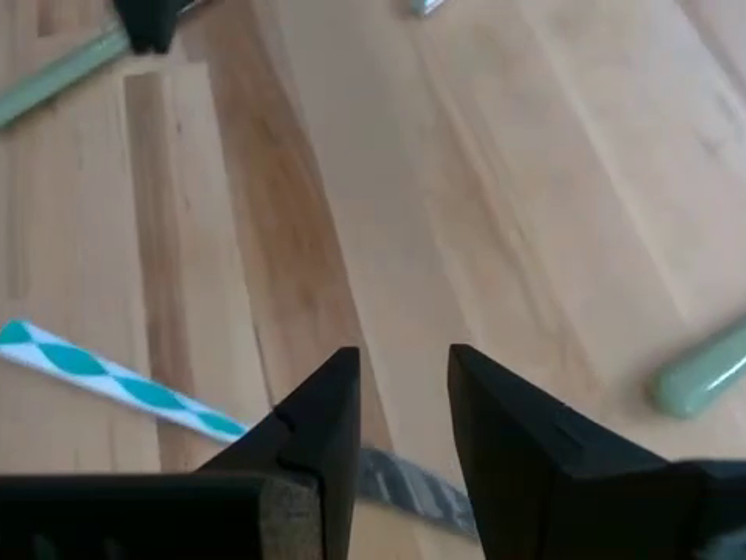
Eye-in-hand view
(1) Because of the green handle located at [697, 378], which side of the frame is the risky lane, left or right? Return JSON.
Solution: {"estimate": "right"}
(2) If the camera were level and pointing due south, would the green handle be toward the east or west? Return JSON.
Solution: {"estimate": "west"}
